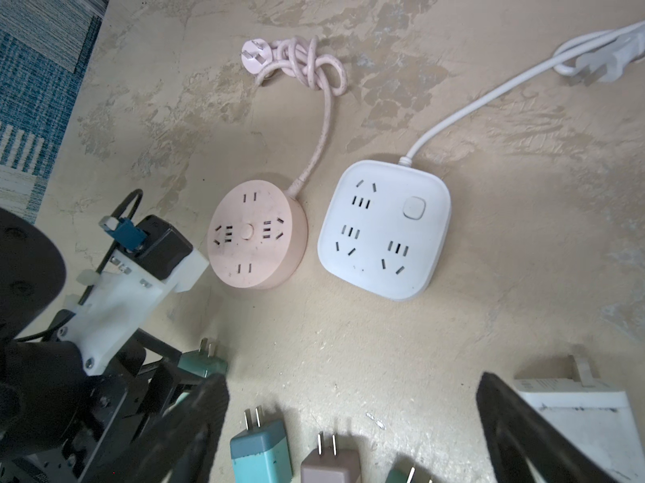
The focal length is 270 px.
### In the camera view, is neither 'the gripper is right of the white adapter at pixel (577,401)' nor 'the white adapter at pixel (577,401) is left of the gripper' false?
a. yes b. no
b.

### If the white adapter at pixel (577,401) and the green plug at pixel (202,361) swapped places, would the white adapter at pixel (577,401) end up closer to the camera than it is now?
a. no b. yes
a.

### If you removed whichever of the white adapter at pixel (577,401) or the square white socket at pixel (383,230) is further left in the image, which would remain?
a. the square white socket b. the white adapter
b.

### If you counted objects on each side of the photo's vertical midline, which side's count, left or right, would leave out the green plug at pixel (202,361)?
a. left b. right
b.

### In a selfie-style mirrored version of this photo, is the green plug at pixel (202,361) on the left side?
a. yes b. no
b.

